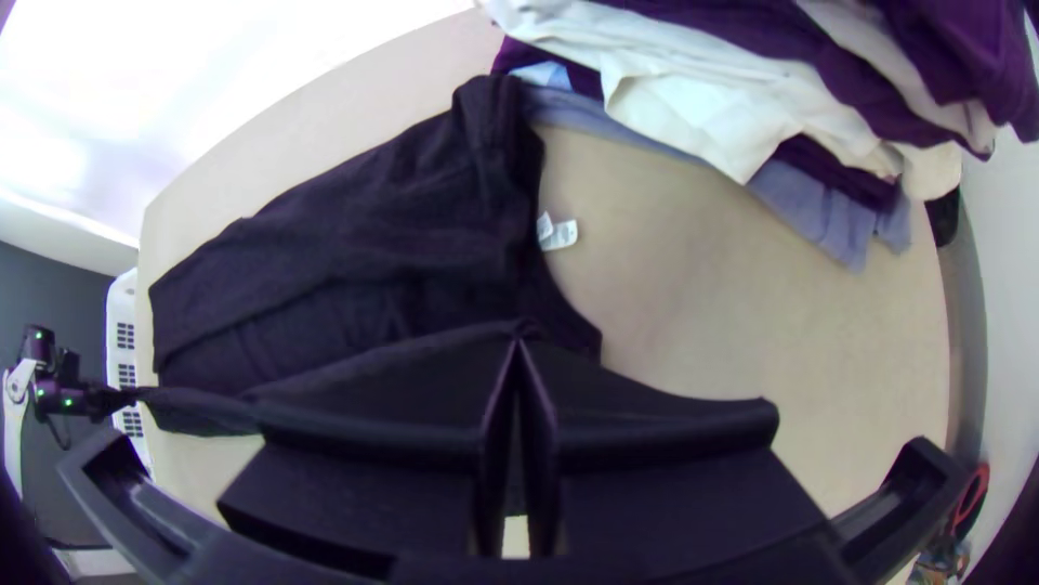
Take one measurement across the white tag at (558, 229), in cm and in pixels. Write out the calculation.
True size ≈ 2.7 cm
Endpoints: (537, 233), (577, 226)
Apparent size = sqrt((577 - 537)^2 + (233 - 226)^2) = 41 px
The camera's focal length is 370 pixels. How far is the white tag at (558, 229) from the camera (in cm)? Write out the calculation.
Distance = focal length * true size / apparent size = 370 * 2.7 / 41 = 24.4 cm
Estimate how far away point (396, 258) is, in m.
0.252
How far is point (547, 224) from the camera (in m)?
0.255
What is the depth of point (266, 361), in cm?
29.9
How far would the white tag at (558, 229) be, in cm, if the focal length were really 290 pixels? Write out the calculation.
Distance = focal length * true size / apparent size = 290 * 2.7 / 41 = 19.1 cm
